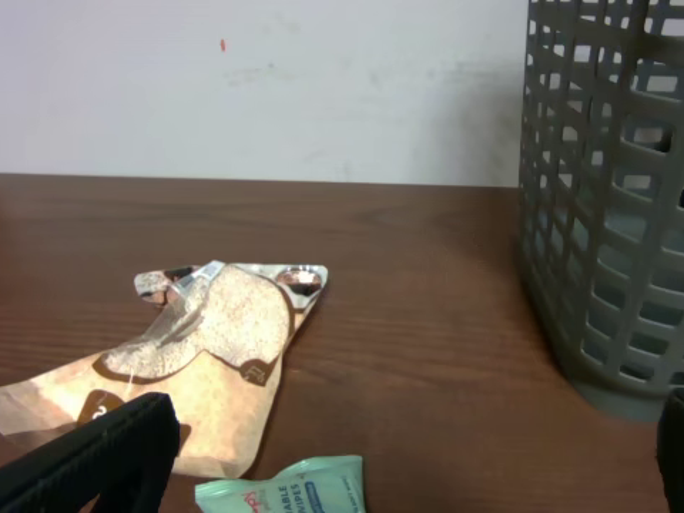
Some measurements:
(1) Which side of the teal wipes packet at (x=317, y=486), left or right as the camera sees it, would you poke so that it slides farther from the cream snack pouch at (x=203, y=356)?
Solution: left
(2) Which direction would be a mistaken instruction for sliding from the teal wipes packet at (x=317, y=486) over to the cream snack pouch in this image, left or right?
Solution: right
